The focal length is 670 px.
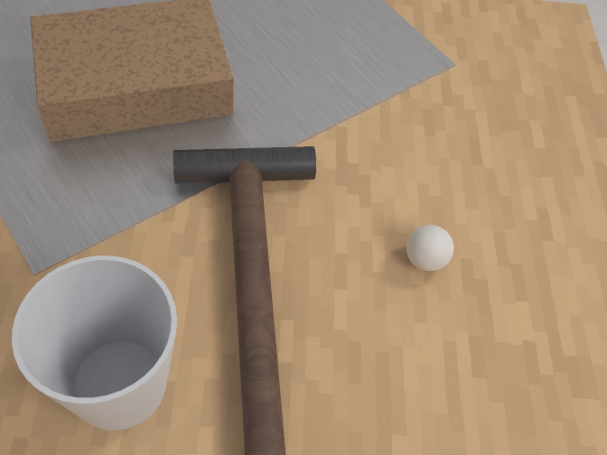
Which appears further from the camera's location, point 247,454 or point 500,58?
point 500,58

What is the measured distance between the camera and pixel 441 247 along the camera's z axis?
1.580 ft

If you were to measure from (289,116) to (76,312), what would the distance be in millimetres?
259

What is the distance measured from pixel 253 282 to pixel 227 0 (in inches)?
12.96

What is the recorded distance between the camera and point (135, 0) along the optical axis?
0.65m

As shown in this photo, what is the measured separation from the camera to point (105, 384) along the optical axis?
0.43 metres

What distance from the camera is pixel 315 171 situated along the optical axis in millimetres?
525

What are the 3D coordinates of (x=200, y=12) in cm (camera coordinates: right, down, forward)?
(-8.9, -18.6, 57.8)

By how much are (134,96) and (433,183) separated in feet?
0.82

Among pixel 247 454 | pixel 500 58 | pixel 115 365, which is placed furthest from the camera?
pixel 500 58

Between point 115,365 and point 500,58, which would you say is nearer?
point 115,365

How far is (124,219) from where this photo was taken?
0.51 metres

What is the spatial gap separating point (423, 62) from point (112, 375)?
0.40m

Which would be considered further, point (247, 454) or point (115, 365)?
point (115, 365)

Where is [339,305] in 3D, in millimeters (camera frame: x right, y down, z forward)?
(26, 56, 484)

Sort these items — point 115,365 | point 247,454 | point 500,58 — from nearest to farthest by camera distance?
1. point 247,454
2. point 115,365
3. point 500,58

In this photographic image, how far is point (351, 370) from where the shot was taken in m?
0.46

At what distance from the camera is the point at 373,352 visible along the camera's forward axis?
46.7 centimetres

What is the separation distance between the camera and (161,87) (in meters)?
0.53

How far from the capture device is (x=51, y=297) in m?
0.38

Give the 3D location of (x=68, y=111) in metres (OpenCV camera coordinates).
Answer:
(-0.184, -0.091, 0.519)

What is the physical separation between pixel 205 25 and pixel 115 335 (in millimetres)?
278

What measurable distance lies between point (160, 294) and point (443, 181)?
272mm
